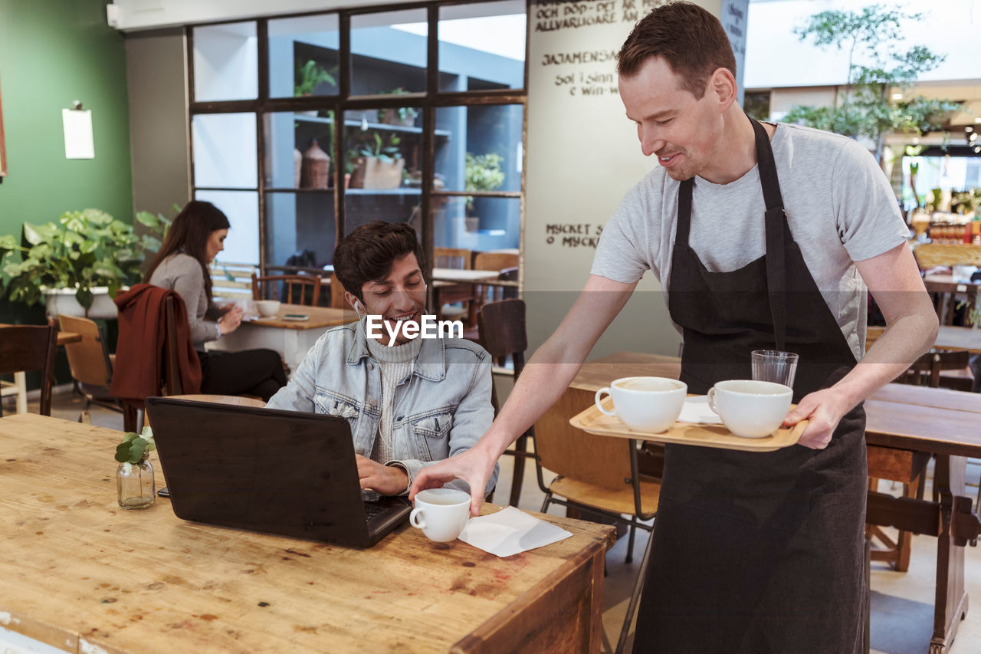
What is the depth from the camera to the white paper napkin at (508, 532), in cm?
137.1
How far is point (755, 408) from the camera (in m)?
1.128
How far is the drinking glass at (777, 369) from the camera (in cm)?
125.0
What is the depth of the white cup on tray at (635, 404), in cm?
116.1
